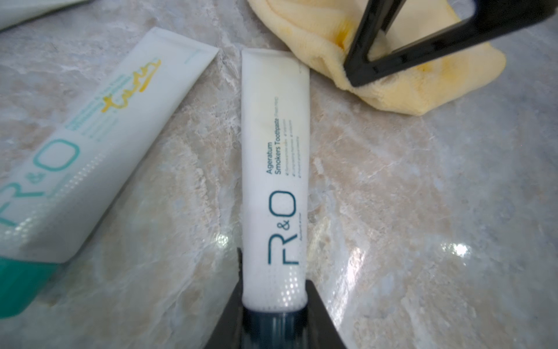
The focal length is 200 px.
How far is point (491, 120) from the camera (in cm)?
15.4
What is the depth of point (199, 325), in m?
0.092
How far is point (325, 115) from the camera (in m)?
0.135
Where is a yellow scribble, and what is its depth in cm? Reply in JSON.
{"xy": [128, 92], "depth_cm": 10.1}
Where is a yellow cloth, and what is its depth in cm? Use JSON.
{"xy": [316, 26], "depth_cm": 13.5}
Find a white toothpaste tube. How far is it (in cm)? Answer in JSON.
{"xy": [276, 76], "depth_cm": 13.1}
